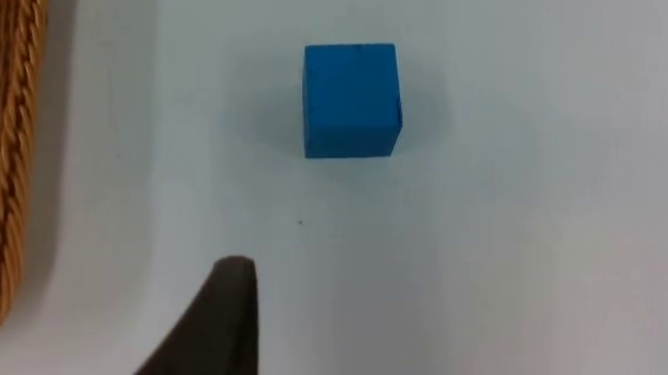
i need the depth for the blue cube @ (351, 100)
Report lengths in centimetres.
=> 37.6
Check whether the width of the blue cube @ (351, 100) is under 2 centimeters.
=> no
